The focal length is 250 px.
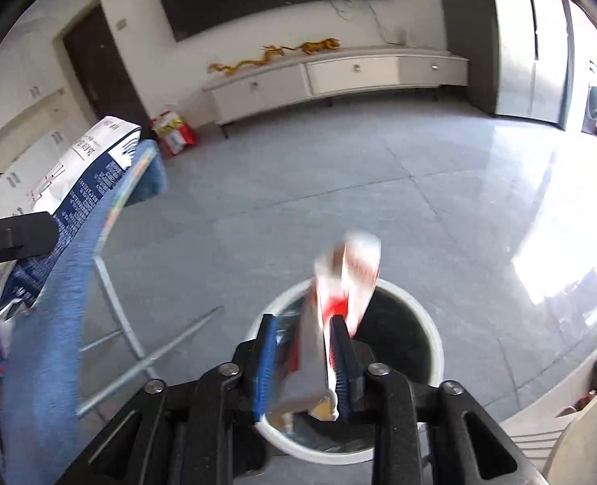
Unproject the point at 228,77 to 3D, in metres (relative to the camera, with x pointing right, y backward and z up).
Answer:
(-0.438, -1.278, 1.048)

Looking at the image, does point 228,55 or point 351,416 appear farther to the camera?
point 228,55

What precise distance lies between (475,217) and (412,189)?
0.246 metres

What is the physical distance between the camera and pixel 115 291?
2.682 ft

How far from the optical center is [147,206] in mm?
1204

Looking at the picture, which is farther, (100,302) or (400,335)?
(100,302)

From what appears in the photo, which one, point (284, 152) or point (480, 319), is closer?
point (480, 319)

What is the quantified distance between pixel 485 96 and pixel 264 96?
1.473 m

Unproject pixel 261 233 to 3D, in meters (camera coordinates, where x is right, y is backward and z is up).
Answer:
(-0.123, -0.818, 0.030)

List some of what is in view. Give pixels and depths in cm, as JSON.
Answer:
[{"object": "white TV cabinet", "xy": [337, 79], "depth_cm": 128.1}, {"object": "white trash bin", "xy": [430, 329], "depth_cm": 25.4}, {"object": "red bag", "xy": [172, 130], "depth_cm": 145.5}]

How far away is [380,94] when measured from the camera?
59.62 inches

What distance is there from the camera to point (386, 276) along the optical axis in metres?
0.603

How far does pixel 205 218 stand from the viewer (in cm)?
95.9

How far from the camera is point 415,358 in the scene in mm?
271

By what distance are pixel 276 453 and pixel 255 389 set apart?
492 millimetres

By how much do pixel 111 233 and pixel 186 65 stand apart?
47.97 inches

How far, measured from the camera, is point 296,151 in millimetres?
1156

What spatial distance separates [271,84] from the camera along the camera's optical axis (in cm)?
128.1
